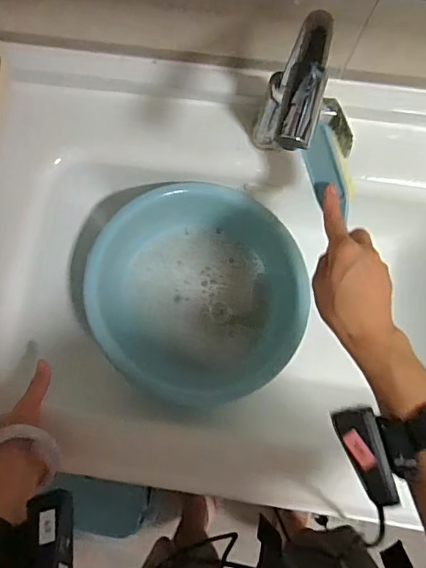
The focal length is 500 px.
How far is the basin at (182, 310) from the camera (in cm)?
65.9
